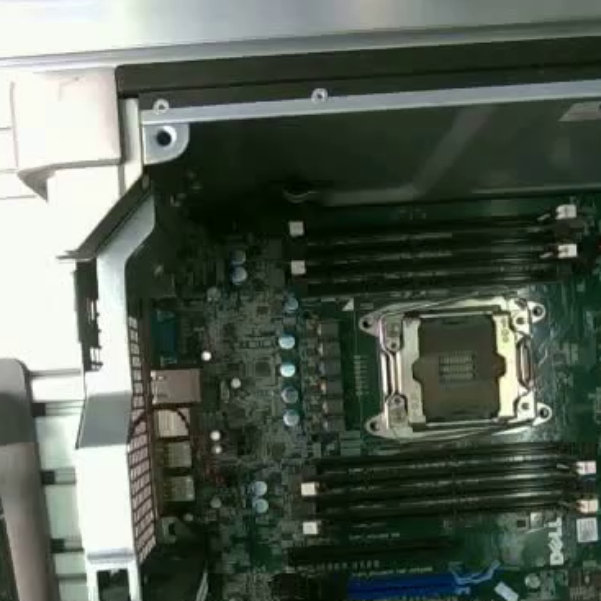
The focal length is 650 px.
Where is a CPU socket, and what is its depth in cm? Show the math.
Position in the image: (454, 356)
Endpoints: (380, 373), (532, 364)
Size in the image = √((532 − 380)² + (373 − 364)²) = 152 px
Actual size ≈ 8.4 cm
Depth = focal length × actual size / size in the image = 650 × 8.4 / 152 = 35.9 cm
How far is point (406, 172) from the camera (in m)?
0.312
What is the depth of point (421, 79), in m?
0.210
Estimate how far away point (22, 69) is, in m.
0.367
